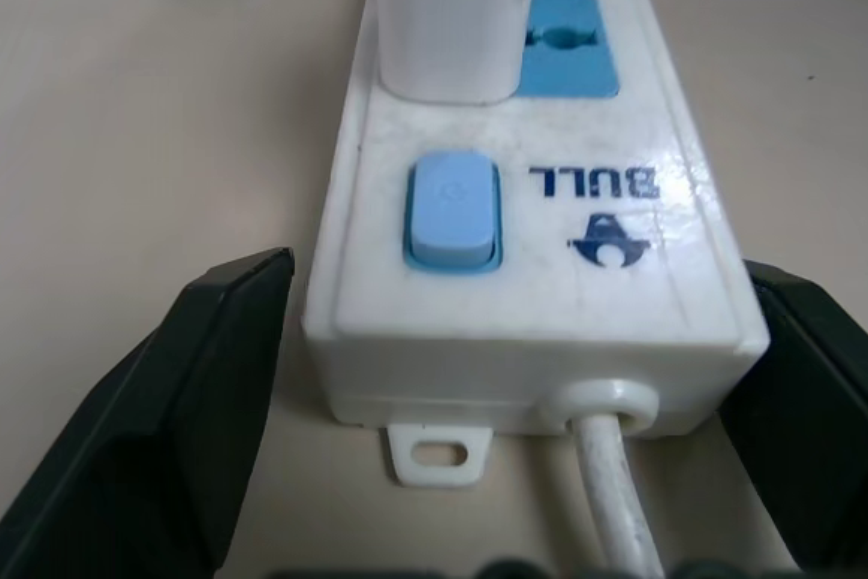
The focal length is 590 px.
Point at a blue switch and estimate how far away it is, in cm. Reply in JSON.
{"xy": [454, 213], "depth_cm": 7.9}
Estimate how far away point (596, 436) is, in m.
0.08
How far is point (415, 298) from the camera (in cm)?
7.4
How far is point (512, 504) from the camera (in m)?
0.09
